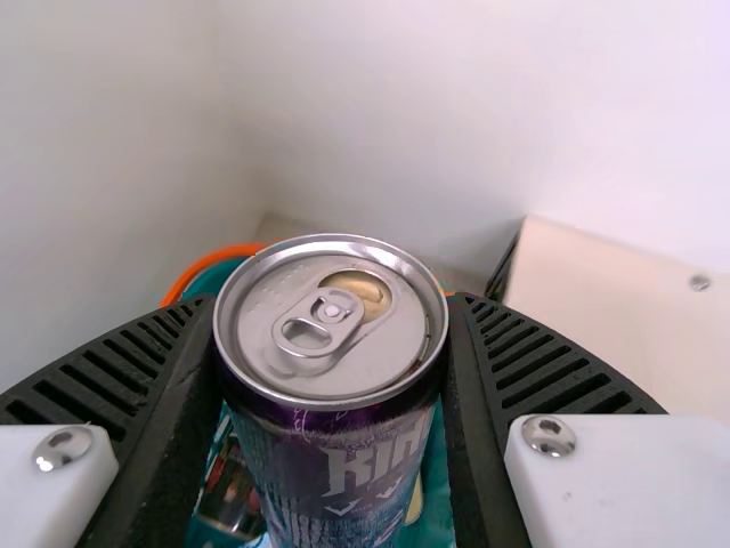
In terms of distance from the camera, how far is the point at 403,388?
9.7 cm

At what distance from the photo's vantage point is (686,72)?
0.928 feet

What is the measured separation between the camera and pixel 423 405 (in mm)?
105

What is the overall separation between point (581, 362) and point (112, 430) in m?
0.090

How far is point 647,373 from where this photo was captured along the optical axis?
373 mm

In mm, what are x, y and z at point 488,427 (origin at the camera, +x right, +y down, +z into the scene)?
(22, 29, 79)

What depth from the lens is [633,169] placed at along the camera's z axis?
0.353m

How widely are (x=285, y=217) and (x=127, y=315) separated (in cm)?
23.1

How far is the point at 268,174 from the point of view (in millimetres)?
533

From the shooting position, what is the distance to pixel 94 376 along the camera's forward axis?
86 mm

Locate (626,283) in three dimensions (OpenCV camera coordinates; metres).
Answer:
(0.244, 0.016, 0.411)

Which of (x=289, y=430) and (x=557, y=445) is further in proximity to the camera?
(x=289, y=430)

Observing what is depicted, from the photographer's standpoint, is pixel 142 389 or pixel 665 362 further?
pixel 665 362

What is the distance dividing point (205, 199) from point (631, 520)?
0.503 meters

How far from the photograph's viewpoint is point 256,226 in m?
0.623

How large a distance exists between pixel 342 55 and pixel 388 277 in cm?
29.9

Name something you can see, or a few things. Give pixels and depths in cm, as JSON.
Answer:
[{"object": "can", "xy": [337, 332], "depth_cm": 10.5}]
